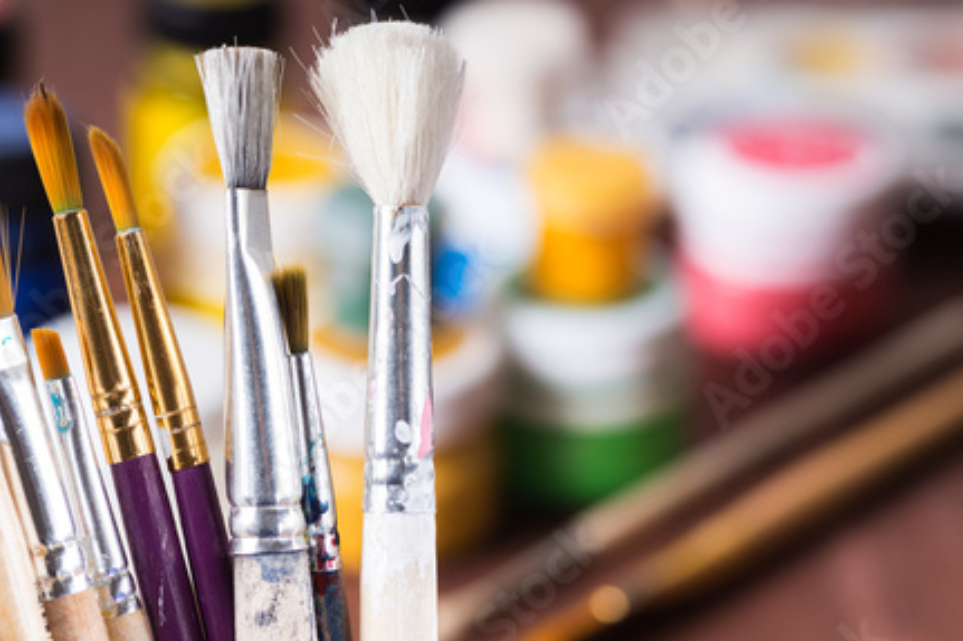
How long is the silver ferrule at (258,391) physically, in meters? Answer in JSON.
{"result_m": 0.043}
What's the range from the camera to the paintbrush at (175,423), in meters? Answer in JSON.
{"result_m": 0.272}
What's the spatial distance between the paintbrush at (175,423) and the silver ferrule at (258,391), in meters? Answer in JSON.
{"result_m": 0.012}
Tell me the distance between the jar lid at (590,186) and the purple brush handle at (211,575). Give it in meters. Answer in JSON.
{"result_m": 0.226}
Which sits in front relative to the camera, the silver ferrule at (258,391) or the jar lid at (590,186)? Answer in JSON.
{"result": "silver ferrule"}
